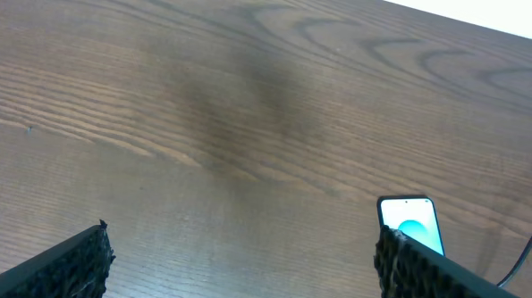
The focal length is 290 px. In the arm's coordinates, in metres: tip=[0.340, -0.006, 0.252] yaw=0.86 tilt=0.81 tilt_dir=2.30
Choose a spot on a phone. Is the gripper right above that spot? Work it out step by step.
Phone: at (408, 211)
Where the gripper would land: (216, 245)
Gap right in the image ≈ 0.241 m
Gap up in the image ≈ 0.043 m
Image right, in the arm's axes = (cos(yaw), sin(yaw)) = (cos(0.86), sin(0.86)) = (0.652, 0.758)
Image up, in the arm's axes = (-sin(yaw), cos(yaw)) = (-0.758, 0.652)
Move = gap right × image right + gap up × image up = 0.241 × (0.652, 0.758) + 0.043 × (-0.758, 0.652) = (0.125, 0.211) m
Target = tip + move = (0.340, -0.006) + (0.125, 0.211) = (0.465, 0.205) m
Distance to move = √(0.125² + 0.211²) = 0.245 m
Lined up (within 0.02 m)? 0.245 ≥ 0.02, so no
